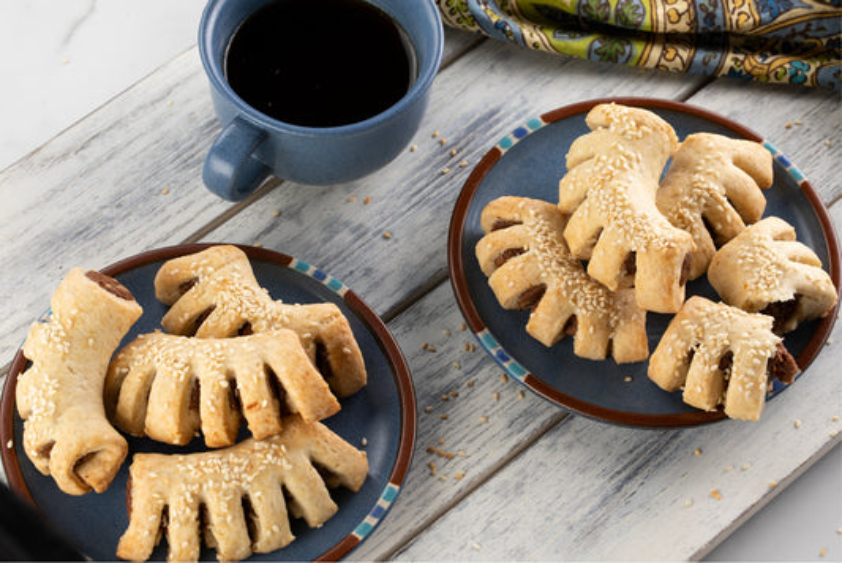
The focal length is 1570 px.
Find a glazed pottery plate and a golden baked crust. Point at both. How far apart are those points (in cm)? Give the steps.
Glazed pottery plate: pixel (558, 364), depth: about 69.6 cm
Golden baked crust: pixel (214, 386), depth: about 63.9 cm
Difference in the image plane: about 14.6 cm
Depth difference = 69.6 - 63.9 = 5.7 cm
Straight-line distance = sqrt(difference in the image plane^2 + depth difference^2) = sqrt(14.6^2 + 5.7^2) = 15.7 cm
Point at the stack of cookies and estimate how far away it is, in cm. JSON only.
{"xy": [656, 256], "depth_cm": 65.3}
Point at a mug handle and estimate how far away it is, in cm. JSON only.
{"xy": [236, 162], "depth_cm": 66.0}
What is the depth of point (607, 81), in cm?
80.5
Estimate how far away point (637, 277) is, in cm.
66.2
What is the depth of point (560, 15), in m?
0.812
